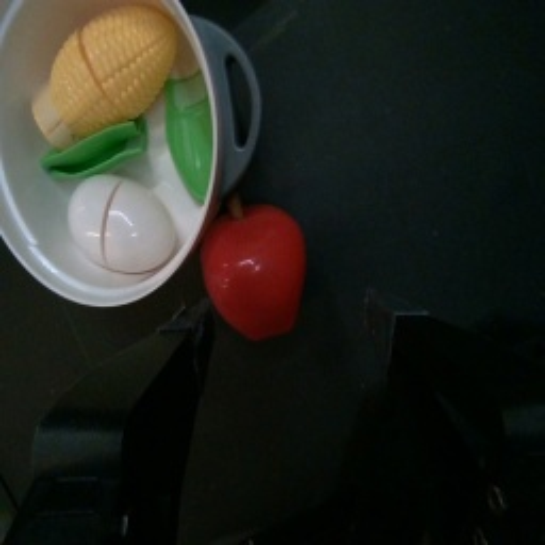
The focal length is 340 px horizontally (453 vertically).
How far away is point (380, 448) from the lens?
0.200 meters

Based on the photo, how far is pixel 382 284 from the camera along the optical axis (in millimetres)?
188

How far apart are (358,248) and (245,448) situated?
0.115 metres

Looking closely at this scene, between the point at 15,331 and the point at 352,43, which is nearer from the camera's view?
the point at 352,43

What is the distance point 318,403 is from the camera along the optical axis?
20.0 centimetres

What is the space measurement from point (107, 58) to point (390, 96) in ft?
0.457

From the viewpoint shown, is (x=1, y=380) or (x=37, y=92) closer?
(x=37, y=92)

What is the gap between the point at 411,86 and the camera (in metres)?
0.175

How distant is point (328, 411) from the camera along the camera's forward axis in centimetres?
20.0

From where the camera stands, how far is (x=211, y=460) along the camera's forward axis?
212 mm

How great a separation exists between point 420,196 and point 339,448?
120mm

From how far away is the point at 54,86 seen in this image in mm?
155

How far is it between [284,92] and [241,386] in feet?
0.425

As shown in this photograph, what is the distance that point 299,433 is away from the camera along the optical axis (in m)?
0.204

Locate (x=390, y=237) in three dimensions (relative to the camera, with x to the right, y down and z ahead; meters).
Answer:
(0.064, -0.014, 0.185)

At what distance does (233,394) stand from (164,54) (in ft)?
0.471

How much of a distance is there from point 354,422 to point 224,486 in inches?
3.49

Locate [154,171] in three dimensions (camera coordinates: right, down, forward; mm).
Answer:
(-64, -40, 179)

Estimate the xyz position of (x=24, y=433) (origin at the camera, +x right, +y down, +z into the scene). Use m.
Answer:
(-0.169, 0.082, 0.223)

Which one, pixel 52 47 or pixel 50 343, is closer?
pixel 52 47

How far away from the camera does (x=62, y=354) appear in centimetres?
21.4
